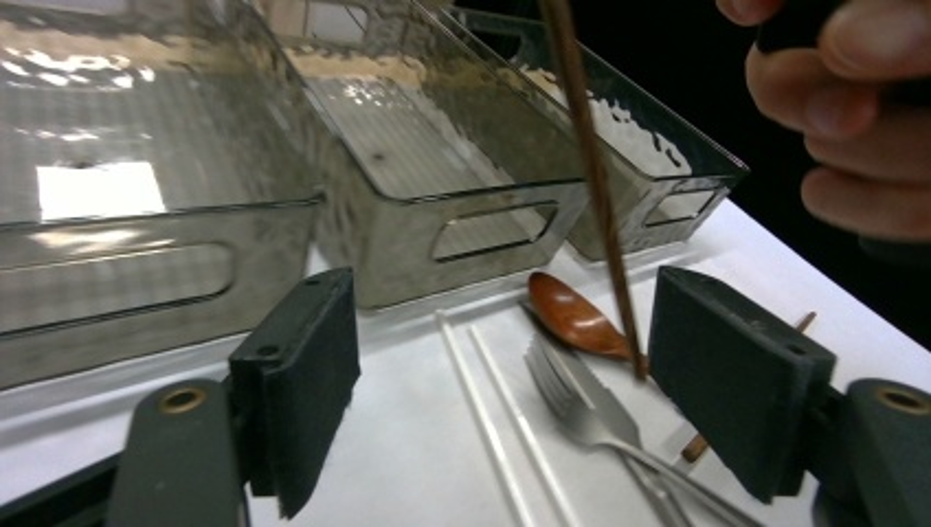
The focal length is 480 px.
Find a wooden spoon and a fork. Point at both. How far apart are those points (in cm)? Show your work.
Wooden spoon: pixel (574, 319), depth ~ 27.6 cm
Fork: pixel (574, 411), depth ~ 24.0 cm
Difference across the image ~ 4.3 cm
Depth difference = 27.6 - 24.0 = 3.6 cm
Distance = sqrt(difference across the image**2 + depth difference**2) = sqrt(4.3**2 + 3.6**2) = 5.6 cm
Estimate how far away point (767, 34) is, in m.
0.123
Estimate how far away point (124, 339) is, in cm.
18.1
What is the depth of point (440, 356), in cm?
24.6
